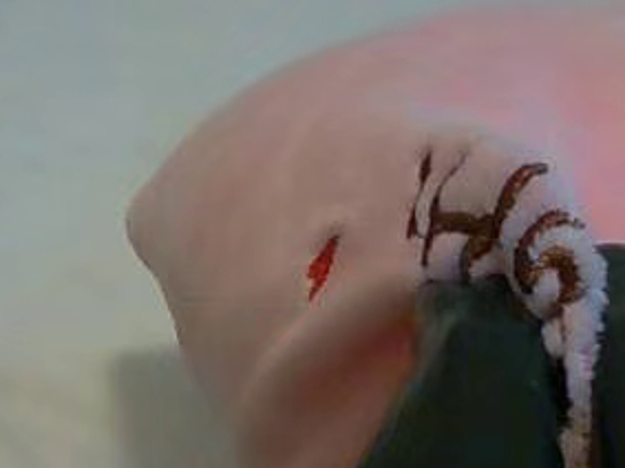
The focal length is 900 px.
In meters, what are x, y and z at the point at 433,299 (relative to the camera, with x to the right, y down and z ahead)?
(0.011, 0.006, 0.079)

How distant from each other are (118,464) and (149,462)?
11 millimetres

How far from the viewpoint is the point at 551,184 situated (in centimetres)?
8.0

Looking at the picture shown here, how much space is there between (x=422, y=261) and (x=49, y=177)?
490 millimetres

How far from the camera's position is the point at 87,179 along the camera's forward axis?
22.02 inches

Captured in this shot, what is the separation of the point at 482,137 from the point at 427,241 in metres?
0.013

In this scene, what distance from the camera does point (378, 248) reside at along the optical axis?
0.112m

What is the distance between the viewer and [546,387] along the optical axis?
0.218ft

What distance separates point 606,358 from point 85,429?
0.352 m

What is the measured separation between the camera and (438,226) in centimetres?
9.5

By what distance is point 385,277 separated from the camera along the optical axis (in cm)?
10.8

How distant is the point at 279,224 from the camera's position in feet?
0.512

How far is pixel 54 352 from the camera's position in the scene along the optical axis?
1.417ft

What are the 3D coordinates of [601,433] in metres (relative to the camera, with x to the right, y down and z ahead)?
(0.021, 0.015, 0.064)

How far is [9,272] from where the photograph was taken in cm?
47.8

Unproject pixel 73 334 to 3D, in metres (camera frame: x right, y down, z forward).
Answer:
(-0.107, 0.046, 0.443)
